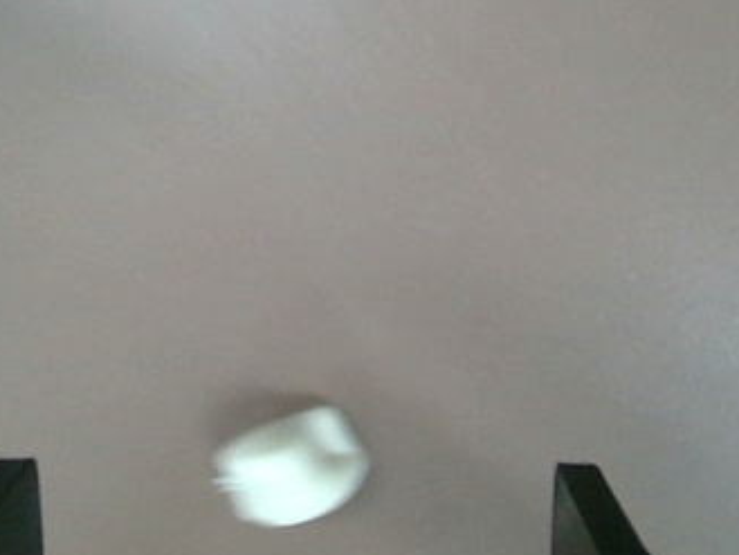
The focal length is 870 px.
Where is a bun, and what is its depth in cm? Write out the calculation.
Location: (293, 468)
Opposite edges: (233, 502), (356, 433)
Apparent span = sqrt((356 - 233)^2 + (502 - 433)^2) = 141 px
True span: about 6.5 cm
Depth = focal length * true span / apparent span = 870 * 6.5 / 141 = 40.1 cm
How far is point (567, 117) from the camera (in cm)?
37.7
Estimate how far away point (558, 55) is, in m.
0.375
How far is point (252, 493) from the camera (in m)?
0.391
